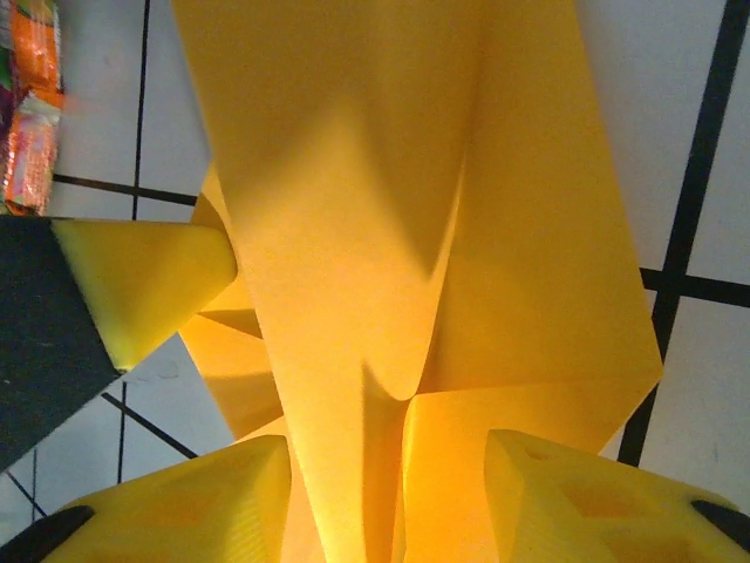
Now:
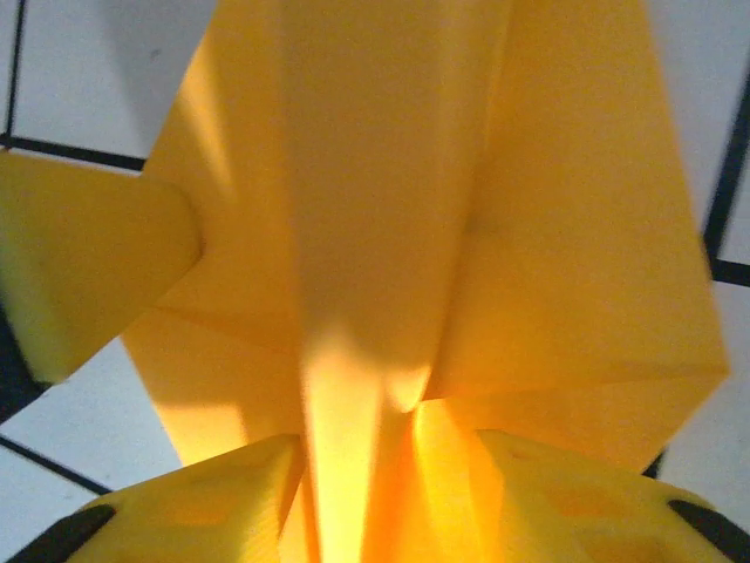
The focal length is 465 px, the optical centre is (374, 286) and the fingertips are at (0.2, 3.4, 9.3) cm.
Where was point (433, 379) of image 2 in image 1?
[424, 376]
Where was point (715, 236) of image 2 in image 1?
[680, 254]
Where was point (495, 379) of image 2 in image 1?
[477, 376]
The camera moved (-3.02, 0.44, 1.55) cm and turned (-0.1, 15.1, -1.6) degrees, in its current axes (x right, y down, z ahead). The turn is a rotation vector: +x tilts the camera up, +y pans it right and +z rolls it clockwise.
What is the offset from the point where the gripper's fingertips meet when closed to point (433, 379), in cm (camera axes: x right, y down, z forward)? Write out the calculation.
Same point in image 1: (424, 376)
Lens distortion: small
Corrected for the turn = (424, 376) rotated by (0.1, -15.1, 1.6) degrees = (298, 375)
Parallax in x = 298 − 433 = -135 px
Pixels from centre = 298 − 374 = -76 px
Depth = (focal length × move right − pixels from centre × move ahead) / parallax = (465 × (-3.02) − (-76) × 1.55) / (-135) = (-1404.3 − (-117.8)) / (-135) = -1286.5 / (-135) = 9.5 cm
Right of the camera = (x − centre x) × depth / focal length = (433 − 374) × 9.5 / 465 = 1.2 cm
Down from the camera = (y − centre y) × depth / focal length = (379 − 286) × 9.5 / 465 = 1.9 cm
From the fingertips = (right, down, depth) − fingertips = (1.2, 1.9, 9.5) − (0.2, 3.4, 9.3) = (1.0, -1.5, 0.2) cm
Between the fingers? maybe
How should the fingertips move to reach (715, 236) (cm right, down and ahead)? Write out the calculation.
Same point in image 1: (680, 254)
Lens distortion: small
Corrected for the turn = (680, 254) rotated by (0.1, -15.1, 1.6) degrees = (528, 263)
Parallax in x = 528 − 715 = -187 px
Pixels from centre = 528 − 374 = 154 px
Depth = (focal length × move right − pixels from centre × move ahead) / parallax = (465 × (-3.02) − 154 × 1.55) / (-187) = (-1404.3 − 238.7) / (-187) = -1643 / (-187) = 8.8 cm
Right of the camera = (x − centre x) × depth / focal length = (715 − 374) × 8.8 / 465 = 6.5 cm
Down from the camera = (y − centre y) × depth / focal length = (236 − 286) × 8.8 / 465 = -0.9 cm
From the fingertips = (right, down, depth) − fingertips = (6.5, -0.9, 8.8) − (0.2, 3.4, 9.3) = (6.3, -4.3, -0.5) cm
Between the fingers? no
